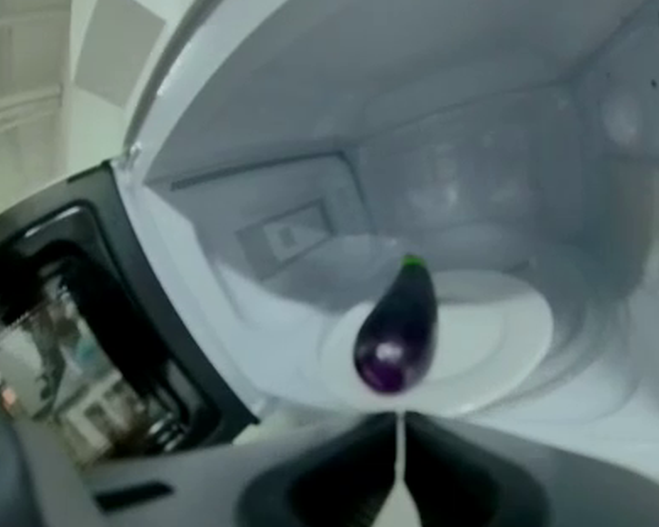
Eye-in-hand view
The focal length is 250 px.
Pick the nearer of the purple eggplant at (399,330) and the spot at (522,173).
the purple eggplant at (399,330)
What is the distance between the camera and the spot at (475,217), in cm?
~26.3 centimetres
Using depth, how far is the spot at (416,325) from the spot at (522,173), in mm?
~215 millimetres
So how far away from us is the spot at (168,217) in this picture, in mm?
~176 millimetres
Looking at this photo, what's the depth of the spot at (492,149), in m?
~0.222 metres
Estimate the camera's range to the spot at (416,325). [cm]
~12.1 centimetres
